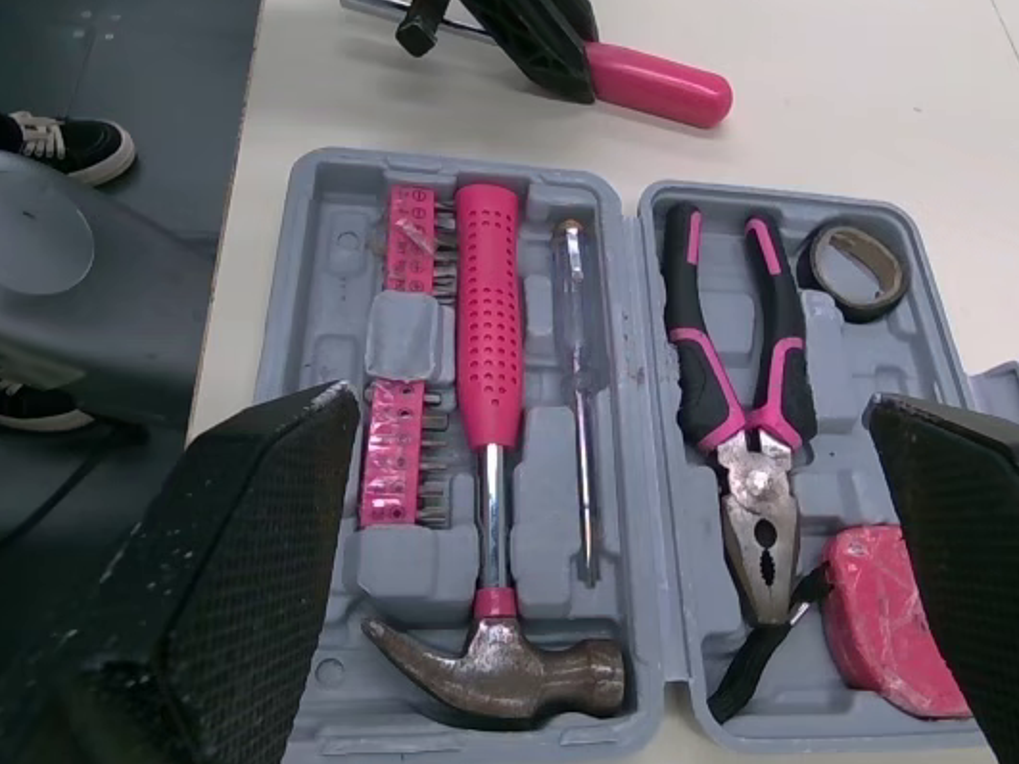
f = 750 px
> I want to know how far the black tape roll is from the camera. Use a full sentence.
Looking through the camera, the black tape roll is about 30.8 centimetres away.
> Width of the black tape roll please. Use a full sentence.
The real-world width of the black tape roll is close to 4.3 centimetres.
> Determine the distance from the black tape roll at (849, 238) to the hammer at (503, 680). Use a full sentence.
Between the black tape roll at (849, 238) and the hammer at (503, 680), the distance is 21.8 centimetres.
> I want to know how far the smooth pink screwdriver at (634, 79) is from the camera. Use a full sentence.
The depth at the smooth pink screwdriver at (634, 79) is 32.9 centimetres.
> Distance between the case at (664, 597) and the smooth pink screwdriver at (634, 79) please
Use a full sentence.
A string stretched from the case at (664, 597) to the smooth pink screwdriver at (634, 79) would measure 22.1 centimetres.
